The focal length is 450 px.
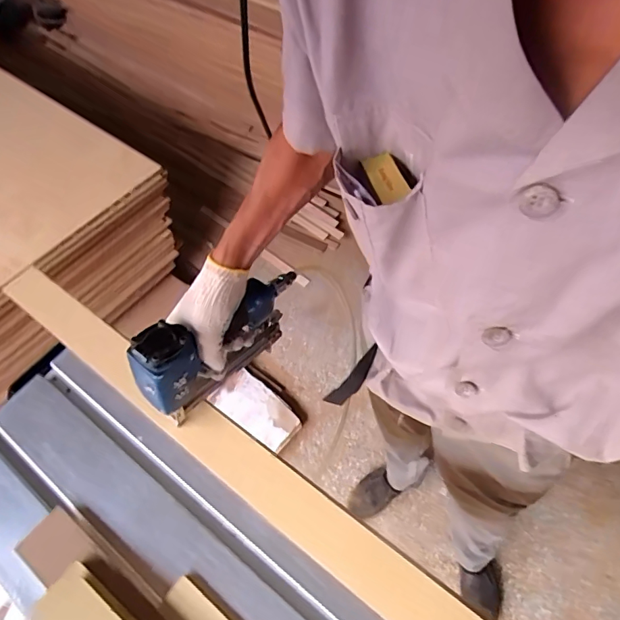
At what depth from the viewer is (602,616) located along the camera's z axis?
1.16 meters

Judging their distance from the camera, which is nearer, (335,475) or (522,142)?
(522,142)

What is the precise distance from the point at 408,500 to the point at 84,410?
1031mm

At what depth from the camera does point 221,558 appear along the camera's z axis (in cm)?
57.1

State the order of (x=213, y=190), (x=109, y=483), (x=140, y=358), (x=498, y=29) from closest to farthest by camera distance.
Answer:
1. (x=498, y=29)
2. (x=140, y=358)
3. (x=109, y=483)
4. (x=213, y=190)

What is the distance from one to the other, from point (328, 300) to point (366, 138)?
144.6 cm

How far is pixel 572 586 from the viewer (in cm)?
123.4

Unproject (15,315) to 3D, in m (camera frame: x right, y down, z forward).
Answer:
(-0.882, 0.015, 1.364)

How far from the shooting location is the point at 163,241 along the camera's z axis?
165.4 cm

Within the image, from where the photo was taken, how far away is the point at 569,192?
214mm

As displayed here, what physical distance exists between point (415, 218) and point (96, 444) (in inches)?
22.16

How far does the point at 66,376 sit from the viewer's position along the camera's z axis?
0.70 m

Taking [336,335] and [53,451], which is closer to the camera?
[53,451]

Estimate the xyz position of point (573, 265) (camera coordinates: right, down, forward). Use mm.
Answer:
(140, -23, 241)

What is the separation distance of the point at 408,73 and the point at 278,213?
0.28m

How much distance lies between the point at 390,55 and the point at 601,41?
0.12 m

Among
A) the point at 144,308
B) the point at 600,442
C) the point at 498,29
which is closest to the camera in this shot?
the point at 498,29

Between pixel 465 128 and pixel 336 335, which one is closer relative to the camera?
pixel 465 128

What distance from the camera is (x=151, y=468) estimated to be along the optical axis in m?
0.63

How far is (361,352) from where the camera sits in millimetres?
1646

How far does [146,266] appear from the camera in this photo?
162.1 centimetres

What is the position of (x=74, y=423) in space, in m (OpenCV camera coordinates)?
(-0.344, 0.166, 0.665)

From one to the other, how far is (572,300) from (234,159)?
2.12 meters
